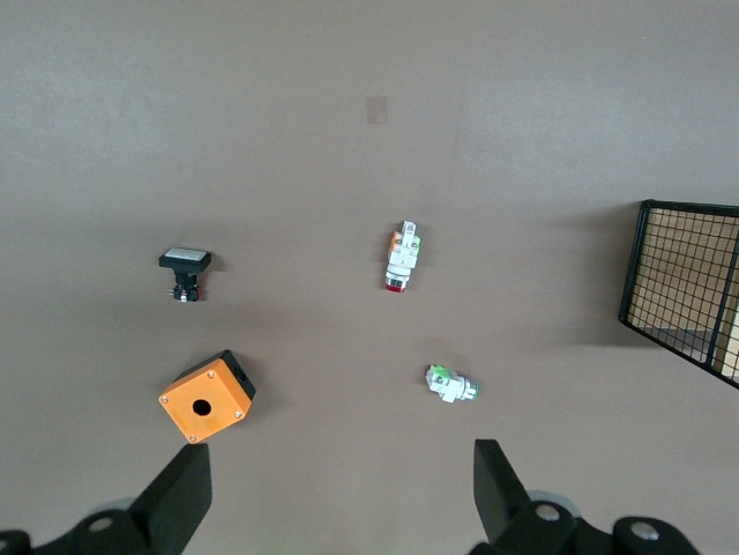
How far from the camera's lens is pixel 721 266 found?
0.423m

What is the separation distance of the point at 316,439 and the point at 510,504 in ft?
1.735

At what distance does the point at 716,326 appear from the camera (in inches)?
16.71

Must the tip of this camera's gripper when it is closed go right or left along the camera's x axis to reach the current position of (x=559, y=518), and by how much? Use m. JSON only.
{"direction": "right", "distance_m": 0.053}

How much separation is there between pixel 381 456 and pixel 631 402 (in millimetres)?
348

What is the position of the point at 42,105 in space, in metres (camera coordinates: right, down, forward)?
(-0.369, -0.197, 0.495)

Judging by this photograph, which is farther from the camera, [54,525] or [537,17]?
[54,525]

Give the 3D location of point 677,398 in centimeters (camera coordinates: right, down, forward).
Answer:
(41.5, 15.8, 60.6)

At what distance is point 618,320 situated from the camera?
0.576 m

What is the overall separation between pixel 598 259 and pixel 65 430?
72.9cm

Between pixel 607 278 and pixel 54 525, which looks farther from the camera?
pixel 54 525

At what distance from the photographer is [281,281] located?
55.2cm

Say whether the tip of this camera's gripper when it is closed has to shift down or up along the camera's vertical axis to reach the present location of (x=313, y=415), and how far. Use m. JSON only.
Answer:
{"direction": "down", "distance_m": 0.115}

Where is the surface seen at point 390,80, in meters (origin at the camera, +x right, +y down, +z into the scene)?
(0.020, -0.226, 0.499)

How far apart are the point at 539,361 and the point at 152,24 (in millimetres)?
605

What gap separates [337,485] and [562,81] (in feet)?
1.931

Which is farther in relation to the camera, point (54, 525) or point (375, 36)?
point (54, 525)

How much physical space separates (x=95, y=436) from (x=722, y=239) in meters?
0.770

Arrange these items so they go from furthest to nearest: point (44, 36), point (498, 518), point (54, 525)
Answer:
point (54, 525), point (44, 36), point (498, 518)

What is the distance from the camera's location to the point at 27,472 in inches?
23.81

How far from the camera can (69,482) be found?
2.005 ft

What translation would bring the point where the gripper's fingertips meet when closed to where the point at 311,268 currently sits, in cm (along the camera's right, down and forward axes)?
(-6.5, -7.9, 38.4)

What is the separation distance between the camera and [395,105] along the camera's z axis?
19.91 inches

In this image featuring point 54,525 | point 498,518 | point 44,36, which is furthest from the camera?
point 54,525

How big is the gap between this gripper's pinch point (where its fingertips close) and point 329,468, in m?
0.497

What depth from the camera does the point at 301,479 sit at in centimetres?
62.0

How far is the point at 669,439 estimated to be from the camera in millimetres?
622
